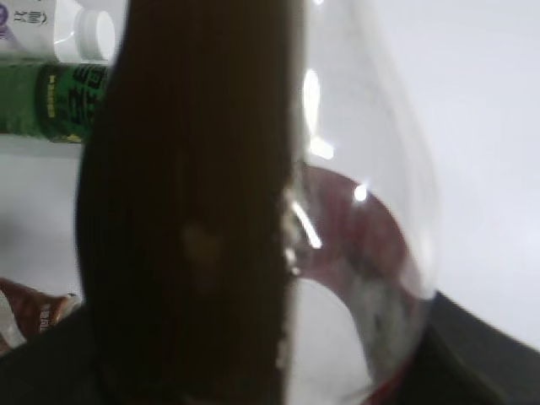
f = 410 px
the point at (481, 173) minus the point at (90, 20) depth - 90 mm
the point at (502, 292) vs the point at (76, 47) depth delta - 92 mm
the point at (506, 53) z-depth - 411 mm
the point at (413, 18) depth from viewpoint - 418 mm
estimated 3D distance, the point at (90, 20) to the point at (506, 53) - 381 mm
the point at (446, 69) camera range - 415 mm
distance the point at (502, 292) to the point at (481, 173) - 120 mm
